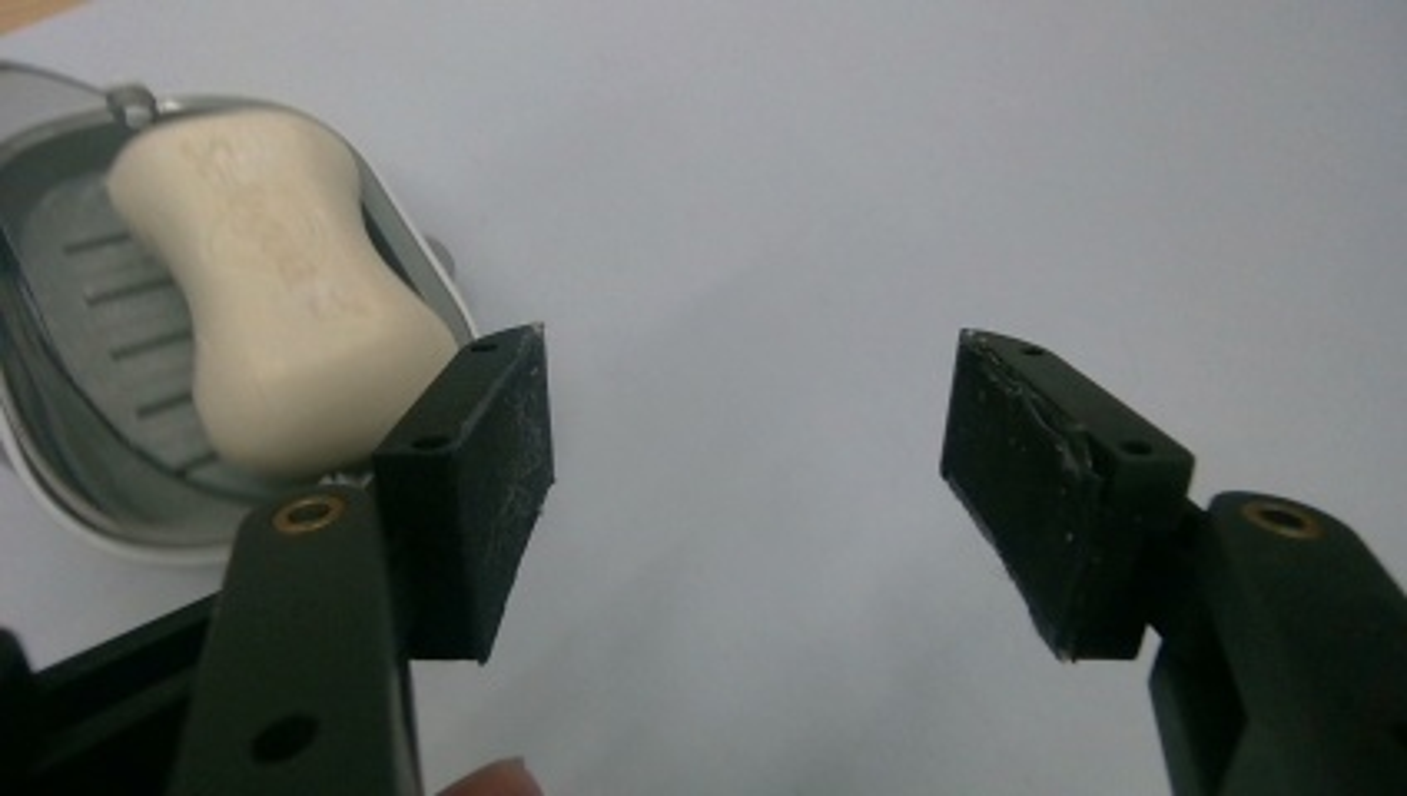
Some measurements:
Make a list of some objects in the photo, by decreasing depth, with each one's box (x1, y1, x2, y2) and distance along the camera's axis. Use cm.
1. gray soap dish: [0, 63, 475, 564]; 15.8 cm
2. beige soap bar: [106, 109, 455, 478]; 14.5 cm

